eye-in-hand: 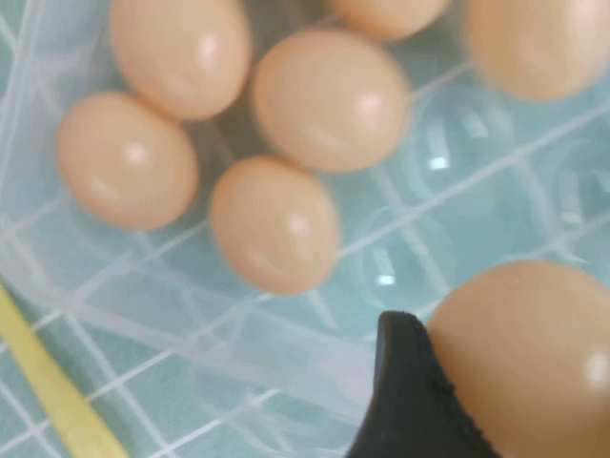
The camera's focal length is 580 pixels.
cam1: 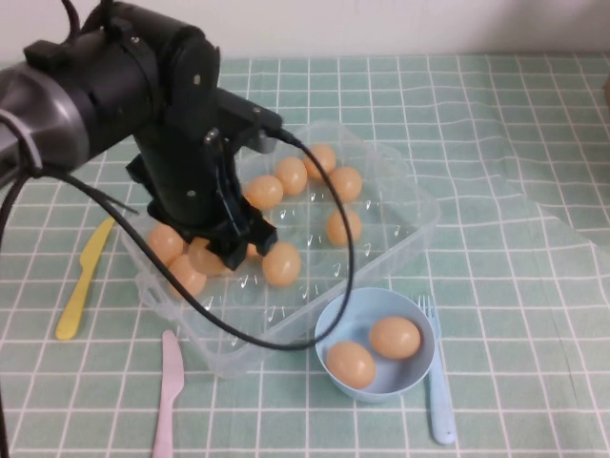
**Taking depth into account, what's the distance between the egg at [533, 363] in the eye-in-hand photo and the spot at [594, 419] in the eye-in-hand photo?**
Approximately 1.5 cm

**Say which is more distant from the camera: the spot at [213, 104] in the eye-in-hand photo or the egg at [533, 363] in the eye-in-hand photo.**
The spot at [213, 104] in the eye-in-hand photo

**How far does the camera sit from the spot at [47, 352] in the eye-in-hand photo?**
Approximately 26.0 cm

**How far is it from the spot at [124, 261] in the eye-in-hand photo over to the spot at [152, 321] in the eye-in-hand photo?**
Approximately 2.9 cm

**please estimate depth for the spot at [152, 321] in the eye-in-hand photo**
Approximately 25.7 cm

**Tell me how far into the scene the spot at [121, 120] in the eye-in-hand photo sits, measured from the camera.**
Approximately 19.4 cm

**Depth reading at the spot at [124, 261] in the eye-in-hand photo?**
Approximately 25.1 cm

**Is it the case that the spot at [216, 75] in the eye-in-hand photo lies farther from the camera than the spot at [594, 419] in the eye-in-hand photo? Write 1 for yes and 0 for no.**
1

